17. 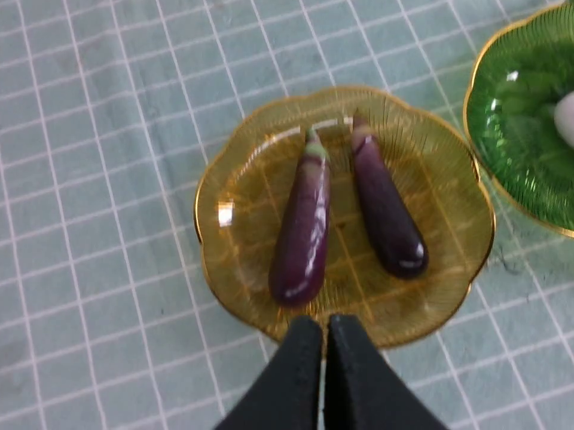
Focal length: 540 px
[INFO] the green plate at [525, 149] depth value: 18.6 inches.
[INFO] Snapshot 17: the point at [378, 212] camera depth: 17.4 inches.
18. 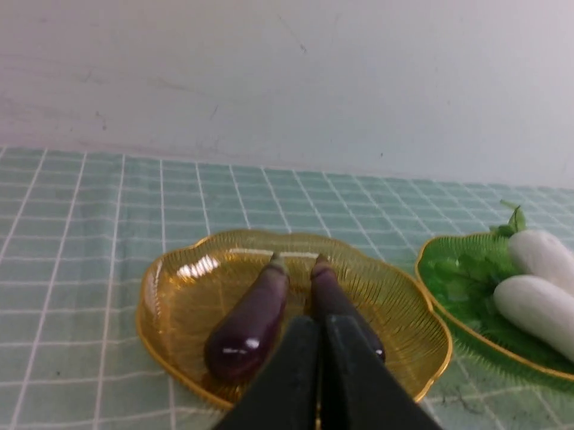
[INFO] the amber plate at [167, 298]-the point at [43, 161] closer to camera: The amber plate at [167, 298].
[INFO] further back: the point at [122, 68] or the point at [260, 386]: The point at [122, 68].
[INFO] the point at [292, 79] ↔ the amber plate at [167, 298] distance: 16.5 inches.
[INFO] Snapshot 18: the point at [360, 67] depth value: 30.3 inches.
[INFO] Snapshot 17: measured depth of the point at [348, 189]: 19.1 inches.
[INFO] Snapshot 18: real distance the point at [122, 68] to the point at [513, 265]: 21.0 inches.
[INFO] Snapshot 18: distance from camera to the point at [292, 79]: 29.9 inches.
